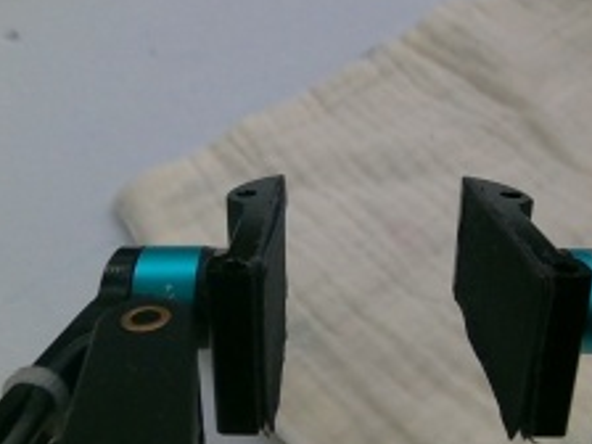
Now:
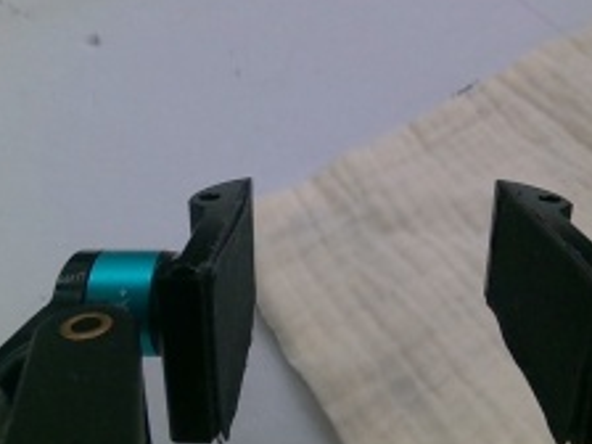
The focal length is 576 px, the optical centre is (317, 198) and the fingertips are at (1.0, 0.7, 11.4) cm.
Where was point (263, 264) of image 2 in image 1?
[154, 228]
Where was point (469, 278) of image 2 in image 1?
[369, 226]
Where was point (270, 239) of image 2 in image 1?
[163, 204]
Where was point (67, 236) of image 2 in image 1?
out of view
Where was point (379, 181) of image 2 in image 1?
[275, 142]
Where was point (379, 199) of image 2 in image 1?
[275, 159]
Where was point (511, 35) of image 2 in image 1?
[415, 1]
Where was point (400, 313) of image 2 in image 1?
[295, 261]
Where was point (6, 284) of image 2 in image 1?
out of view
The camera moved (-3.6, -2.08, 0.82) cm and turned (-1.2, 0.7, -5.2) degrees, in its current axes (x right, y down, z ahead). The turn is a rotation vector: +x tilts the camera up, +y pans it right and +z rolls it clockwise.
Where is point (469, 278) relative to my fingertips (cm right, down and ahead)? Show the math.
Match in image 1: (369, 226)
Lens distortion: small
Corrected for the turn = (369, 226) rotated by (1.2, -0.7, 5.2) degrees = (360, 218)
Parallax in x = 360 − 469 = -109 px
Pixels from centre = 360 − 317 = 43 px
Depth = (focal length × move right − pixels from centre × move ahead) / parallax = (576 × (-3.6) − 43 × 0.82) / (-109) = (-2073.6 − 35.26) / (-109) = -2108.86 / (-109) = 19.3 cm
Right of the camera = (x − centre x) × depth / focal length = (469 − 317) × 19.3 / 576 = 5.1 cm
Down from the camera = (y − centre y) × depth / focal length = (278 − 198) × 19.3 / 576 = 2.7 cm
From the fingertips = (right, down, depth) − fingertips = (5.1, 2.7, 19.3) − (1.0, 0.7, 11.4) = (4.1, 2.0, 7.9) cm
Between the fingers? no
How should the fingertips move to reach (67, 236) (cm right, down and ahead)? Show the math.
Match in image 1: out of view, so can't triangulate
Depth by eye ≈ 17.7 cm
Right of the camera = (x − centre x) × depth / focal length = (67 − 317) × 17.7 / 576 = -7.7 cm
Down from the camera = (y − centre y) × depth / focal length = (236 − 198) × 17.7 / 576 = 1.2 cm
From the fingertips = (right, down, depth) − fingertips = (-7.7, 1.2, 17.7) − (1.0, 0.7, 11.4) = (-8.7, 0.5, 6.3) cm
Between the fingers? no
